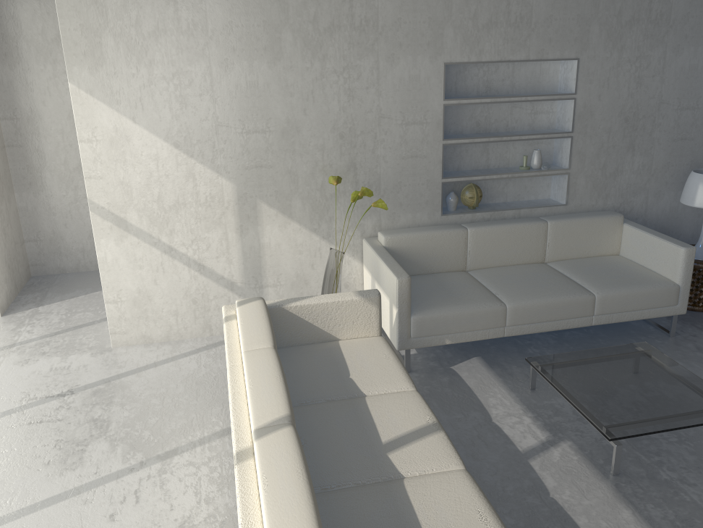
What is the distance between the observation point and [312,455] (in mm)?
2361

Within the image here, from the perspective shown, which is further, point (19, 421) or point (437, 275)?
point (437, 275)

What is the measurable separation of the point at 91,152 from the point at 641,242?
349 centimetres

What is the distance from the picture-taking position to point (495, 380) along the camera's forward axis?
3.58 metres

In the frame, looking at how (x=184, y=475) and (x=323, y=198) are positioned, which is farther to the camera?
(x=323, y=198)

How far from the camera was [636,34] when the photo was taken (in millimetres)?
4216

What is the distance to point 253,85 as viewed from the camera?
12.5 feet

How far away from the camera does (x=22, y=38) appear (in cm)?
490

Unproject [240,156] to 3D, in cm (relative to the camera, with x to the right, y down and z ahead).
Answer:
(-68, -65, 391)

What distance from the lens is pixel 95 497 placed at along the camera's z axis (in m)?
2.75

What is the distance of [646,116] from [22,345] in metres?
4.47

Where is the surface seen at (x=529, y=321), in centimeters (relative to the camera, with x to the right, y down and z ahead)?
(104, 33, 373)

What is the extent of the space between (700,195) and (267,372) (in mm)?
3309

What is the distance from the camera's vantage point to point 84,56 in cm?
356

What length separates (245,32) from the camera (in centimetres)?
370

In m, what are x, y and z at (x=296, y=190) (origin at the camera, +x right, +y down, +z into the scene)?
(-0.34, -0.46, 4.05)

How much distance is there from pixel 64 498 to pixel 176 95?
2.21 metres

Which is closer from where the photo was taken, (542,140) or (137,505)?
(137,505)

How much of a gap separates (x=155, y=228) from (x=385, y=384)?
1901 millimetres

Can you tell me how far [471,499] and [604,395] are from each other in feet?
4.09

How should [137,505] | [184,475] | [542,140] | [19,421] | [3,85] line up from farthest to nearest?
[3,85] → [542,140] → [19,421] → [184,475] → [137,505]

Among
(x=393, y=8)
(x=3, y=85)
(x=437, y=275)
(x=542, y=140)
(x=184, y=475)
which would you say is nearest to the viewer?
(x=184, y=475)

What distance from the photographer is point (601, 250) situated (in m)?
4.40
